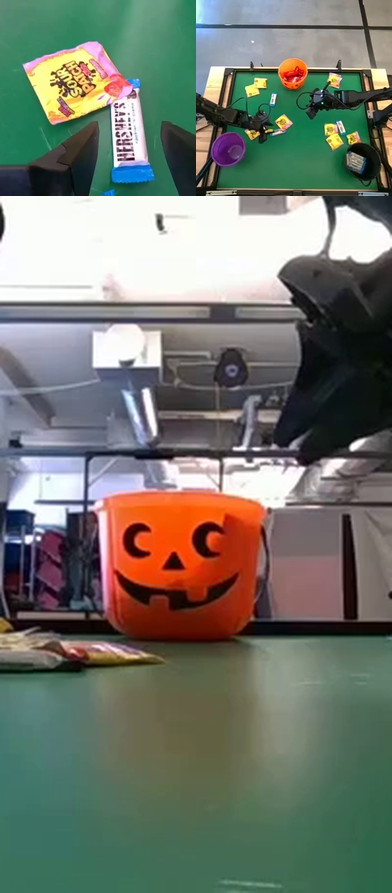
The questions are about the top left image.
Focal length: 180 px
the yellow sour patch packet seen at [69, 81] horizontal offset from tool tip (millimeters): left by 52
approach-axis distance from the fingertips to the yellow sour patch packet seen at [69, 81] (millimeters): 58
